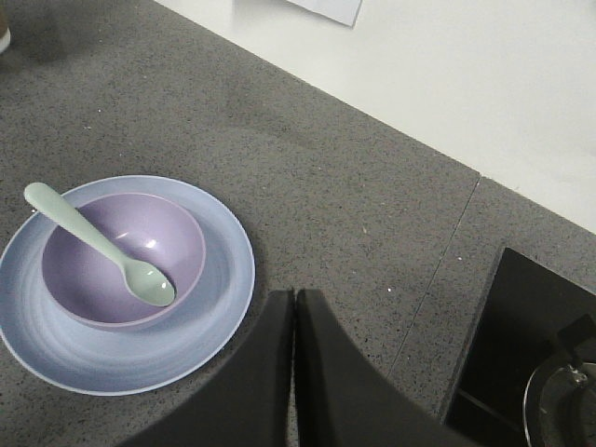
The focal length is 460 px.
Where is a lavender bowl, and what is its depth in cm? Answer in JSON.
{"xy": [152, 228], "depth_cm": 46.5}
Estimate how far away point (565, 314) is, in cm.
49.8
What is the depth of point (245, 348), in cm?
8.7
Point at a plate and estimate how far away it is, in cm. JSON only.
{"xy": [84, 358], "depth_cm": 37.9}
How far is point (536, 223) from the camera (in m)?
0.589
